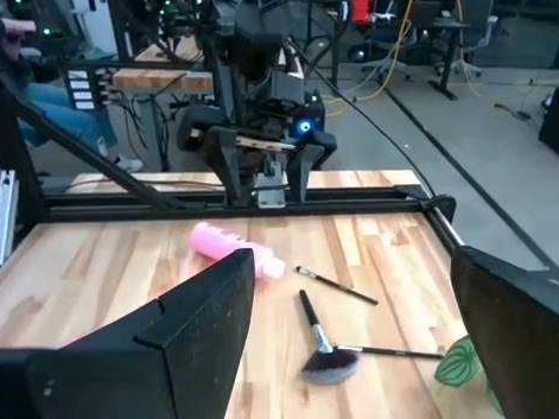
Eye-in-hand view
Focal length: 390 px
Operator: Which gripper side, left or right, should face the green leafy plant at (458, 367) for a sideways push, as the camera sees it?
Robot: right
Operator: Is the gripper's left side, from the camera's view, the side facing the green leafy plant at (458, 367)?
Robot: no
